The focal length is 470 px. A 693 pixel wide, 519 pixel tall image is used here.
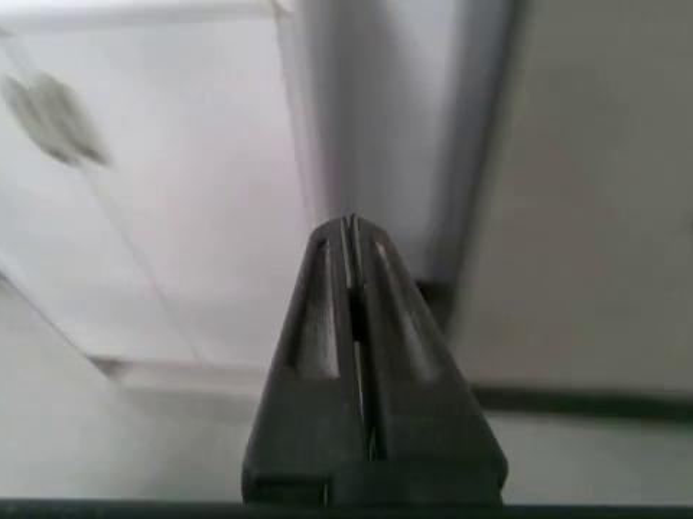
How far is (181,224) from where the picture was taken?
70.2cm

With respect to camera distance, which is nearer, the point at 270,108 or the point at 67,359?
the point at 270,108

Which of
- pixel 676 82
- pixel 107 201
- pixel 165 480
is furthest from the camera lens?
pixel 165 480

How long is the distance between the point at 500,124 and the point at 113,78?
41.9 cm

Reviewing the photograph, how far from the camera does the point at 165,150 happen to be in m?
0.573

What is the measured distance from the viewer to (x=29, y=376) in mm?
1037

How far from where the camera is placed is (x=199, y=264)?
0.803 meters

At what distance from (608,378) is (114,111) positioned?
108.8 cm

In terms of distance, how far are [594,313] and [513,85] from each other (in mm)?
540

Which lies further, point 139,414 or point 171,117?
point 139,414

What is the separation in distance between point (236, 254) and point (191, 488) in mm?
518

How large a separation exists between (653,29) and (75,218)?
762 millimetres

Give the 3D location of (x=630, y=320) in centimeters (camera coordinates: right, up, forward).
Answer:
(50.6, -11.0, 88.3)

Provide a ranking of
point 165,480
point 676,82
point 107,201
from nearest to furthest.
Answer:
point 676,82
point 107,201
point 165,480

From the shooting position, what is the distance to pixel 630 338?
3.069 ft

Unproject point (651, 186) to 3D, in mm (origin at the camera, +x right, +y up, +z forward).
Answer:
(368, 89, 597)

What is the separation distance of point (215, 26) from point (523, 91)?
30.8 cm

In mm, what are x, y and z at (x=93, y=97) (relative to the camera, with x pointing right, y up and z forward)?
(-285, 183, 510)

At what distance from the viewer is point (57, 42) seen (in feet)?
1.493

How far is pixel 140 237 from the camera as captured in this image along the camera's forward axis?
74.3 cm

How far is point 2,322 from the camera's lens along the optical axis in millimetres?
1102

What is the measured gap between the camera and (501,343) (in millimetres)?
991

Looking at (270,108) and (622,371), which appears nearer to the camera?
(270,108)
